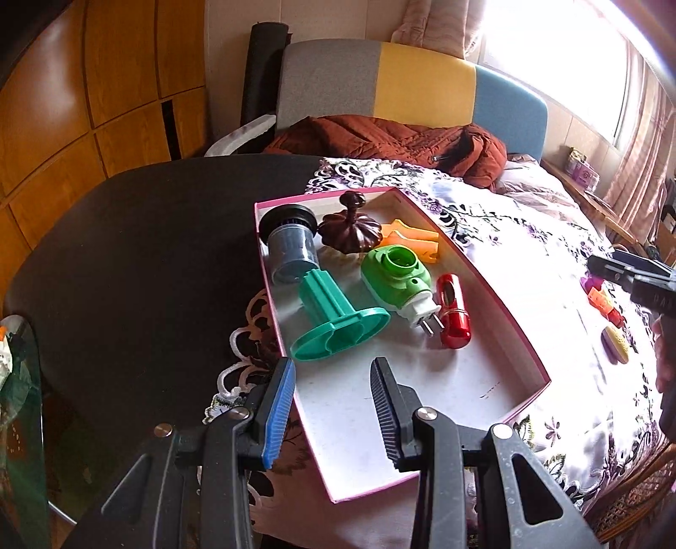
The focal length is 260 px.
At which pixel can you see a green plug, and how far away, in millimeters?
[397,274], 202 millimeters

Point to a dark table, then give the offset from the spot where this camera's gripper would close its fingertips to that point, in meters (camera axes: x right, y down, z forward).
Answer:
[140,262], offset (-0.242, -0.076, 0.130)

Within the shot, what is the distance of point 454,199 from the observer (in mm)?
381

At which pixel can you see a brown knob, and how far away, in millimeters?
(349,225), 239 millimeters

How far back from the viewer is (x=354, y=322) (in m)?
0.179

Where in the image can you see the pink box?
[523, 338]

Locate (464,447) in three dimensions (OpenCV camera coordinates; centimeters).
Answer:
(4.2, 4.8, 6.4)

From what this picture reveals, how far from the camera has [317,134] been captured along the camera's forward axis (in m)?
0.687

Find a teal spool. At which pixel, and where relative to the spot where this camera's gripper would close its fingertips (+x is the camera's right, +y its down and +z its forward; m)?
[334, 321], offset (0.002, -0.018, 0.038)

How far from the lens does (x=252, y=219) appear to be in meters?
0.312

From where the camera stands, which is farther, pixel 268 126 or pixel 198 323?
pixel 268 126

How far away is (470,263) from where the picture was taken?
0.749 ft

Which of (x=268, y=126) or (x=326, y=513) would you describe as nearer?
(x=326, y=513)

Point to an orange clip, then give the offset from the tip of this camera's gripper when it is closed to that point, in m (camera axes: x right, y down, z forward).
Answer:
(412, 234), offset (0.084, -0.098, 0.126)

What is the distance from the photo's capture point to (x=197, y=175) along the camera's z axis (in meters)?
0.416

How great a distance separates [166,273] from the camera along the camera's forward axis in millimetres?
248

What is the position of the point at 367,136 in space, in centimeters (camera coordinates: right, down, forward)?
(10.3, -45.9, 64.5)

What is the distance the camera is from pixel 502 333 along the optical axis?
198 mm

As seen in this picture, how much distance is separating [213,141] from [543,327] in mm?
1586

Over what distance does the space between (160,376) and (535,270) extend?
45.9 centimetres

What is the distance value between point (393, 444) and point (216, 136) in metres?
1.572

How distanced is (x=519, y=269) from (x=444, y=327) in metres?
0.194

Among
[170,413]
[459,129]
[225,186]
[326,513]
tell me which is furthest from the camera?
[459,129]
